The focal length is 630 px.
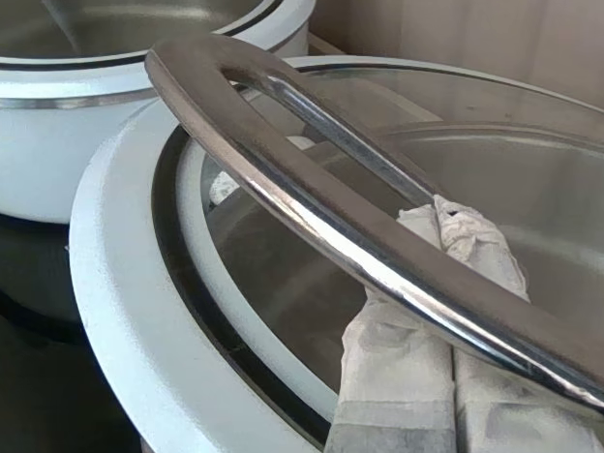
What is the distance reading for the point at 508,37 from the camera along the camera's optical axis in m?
0.49

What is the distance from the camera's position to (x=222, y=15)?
623mm

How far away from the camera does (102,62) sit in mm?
413

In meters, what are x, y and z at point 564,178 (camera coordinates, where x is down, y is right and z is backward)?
(-0.028, 0.153, -0.348)

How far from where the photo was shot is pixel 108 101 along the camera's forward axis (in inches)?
16.13

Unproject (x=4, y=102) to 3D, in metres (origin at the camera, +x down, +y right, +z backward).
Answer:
(-0.075, -0.177, -0.407)

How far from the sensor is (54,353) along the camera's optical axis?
39.6 centimetres

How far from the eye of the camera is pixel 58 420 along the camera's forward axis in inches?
14.22

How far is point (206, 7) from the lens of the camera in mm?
637

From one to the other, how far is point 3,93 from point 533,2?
370 millimetres

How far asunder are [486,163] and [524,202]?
33 millimetres

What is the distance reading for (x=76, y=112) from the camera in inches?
16.30

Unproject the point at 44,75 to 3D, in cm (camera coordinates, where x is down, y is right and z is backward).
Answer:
(-9.0, -15.3, -40.2)

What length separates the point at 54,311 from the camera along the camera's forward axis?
42.3 centimetres

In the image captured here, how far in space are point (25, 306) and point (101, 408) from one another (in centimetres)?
10.5
